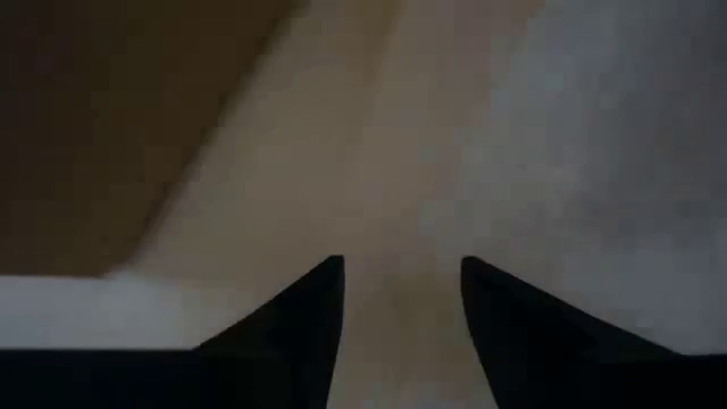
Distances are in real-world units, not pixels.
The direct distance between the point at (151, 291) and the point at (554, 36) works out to 0.209m.
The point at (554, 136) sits 0.142m from the camera.
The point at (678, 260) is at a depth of 0.122m.
